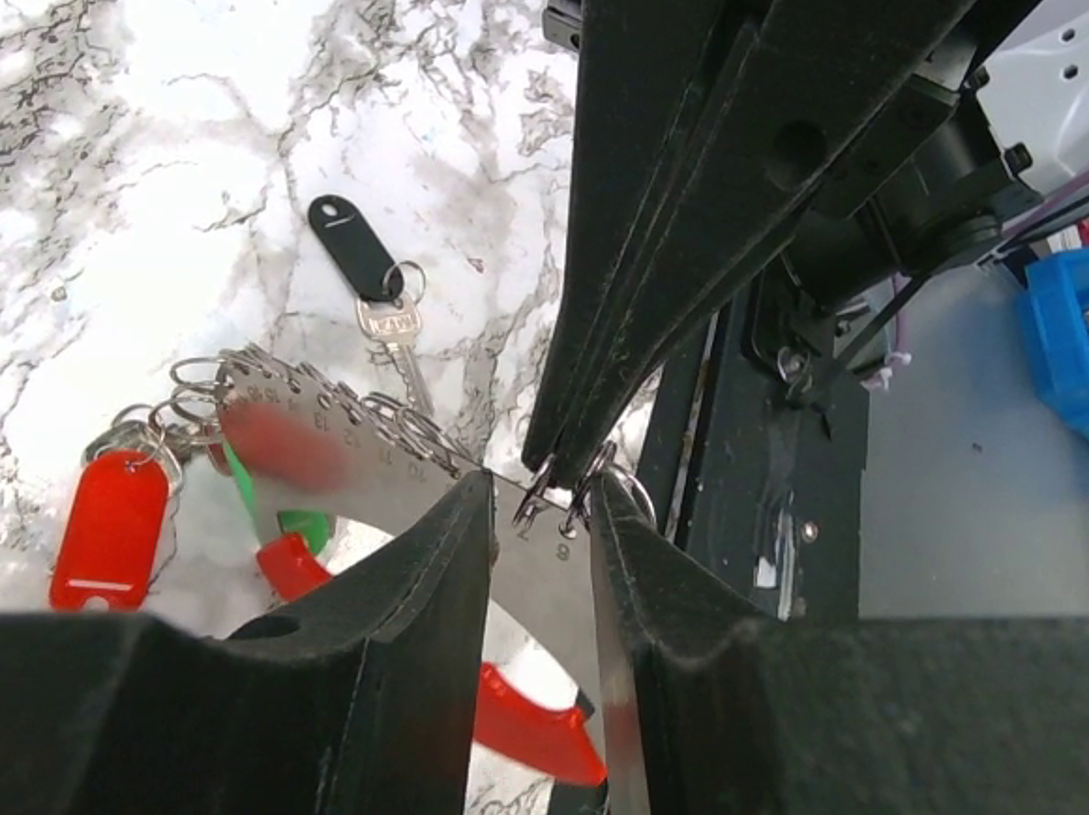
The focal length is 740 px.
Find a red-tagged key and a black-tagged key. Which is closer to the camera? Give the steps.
Red-tagged key: pixel (113, 527), depth ≈ 19.5 cm
Black-tagged key: pixel (338, 223), depth ≈ 28.1 cm
Comparison: 19.5 < 28.1
Answer: red-tagged key
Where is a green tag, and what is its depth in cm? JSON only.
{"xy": [313, 527], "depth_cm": 21.2}
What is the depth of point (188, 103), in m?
0.263
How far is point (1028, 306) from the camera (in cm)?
71.7
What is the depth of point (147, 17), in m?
0.266
